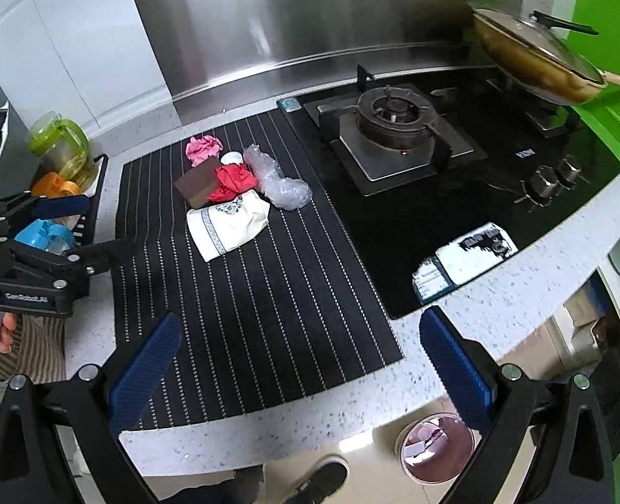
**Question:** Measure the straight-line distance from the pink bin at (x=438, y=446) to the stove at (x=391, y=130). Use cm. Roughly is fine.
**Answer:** 93 cm

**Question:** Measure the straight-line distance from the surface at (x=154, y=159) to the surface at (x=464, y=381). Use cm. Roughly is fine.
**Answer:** 52 cm

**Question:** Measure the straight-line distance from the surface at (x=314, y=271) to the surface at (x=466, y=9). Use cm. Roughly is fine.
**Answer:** 67 cm

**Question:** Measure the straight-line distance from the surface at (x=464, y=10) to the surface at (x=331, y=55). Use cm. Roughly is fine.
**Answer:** 36 cm

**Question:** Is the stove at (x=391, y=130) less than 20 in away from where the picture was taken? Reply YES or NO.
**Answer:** YES

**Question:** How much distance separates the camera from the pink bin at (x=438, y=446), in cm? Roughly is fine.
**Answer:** 72 cm

